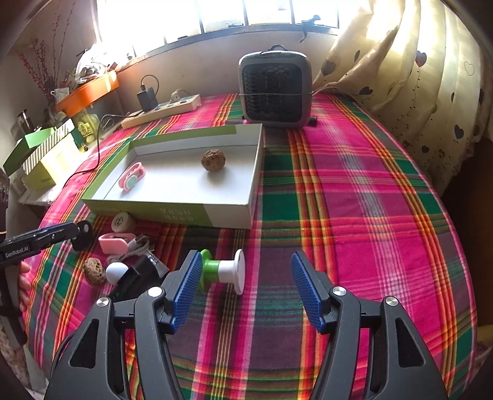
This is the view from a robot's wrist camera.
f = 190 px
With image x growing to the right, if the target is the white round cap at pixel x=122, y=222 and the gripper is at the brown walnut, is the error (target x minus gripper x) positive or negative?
negative
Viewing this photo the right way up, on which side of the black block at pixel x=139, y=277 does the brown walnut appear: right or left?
right
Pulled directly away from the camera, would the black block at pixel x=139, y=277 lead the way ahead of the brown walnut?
no
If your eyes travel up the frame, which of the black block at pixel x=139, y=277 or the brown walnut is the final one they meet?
the brown walnut
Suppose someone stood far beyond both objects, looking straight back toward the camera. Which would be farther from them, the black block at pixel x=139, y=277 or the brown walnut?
the black block
